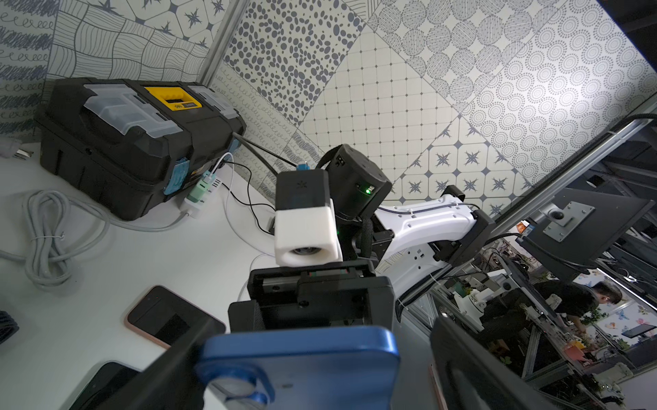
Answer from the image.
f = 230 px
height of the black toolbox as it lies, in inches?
About 7.3 inches
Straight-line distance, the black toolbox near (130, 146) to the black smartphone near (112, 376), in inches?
About 12.6 inches
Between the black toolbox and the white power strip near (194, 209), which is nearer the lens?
The black toolbox
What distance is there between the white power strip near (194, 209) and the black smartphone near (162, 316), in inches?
About 9.8 inches
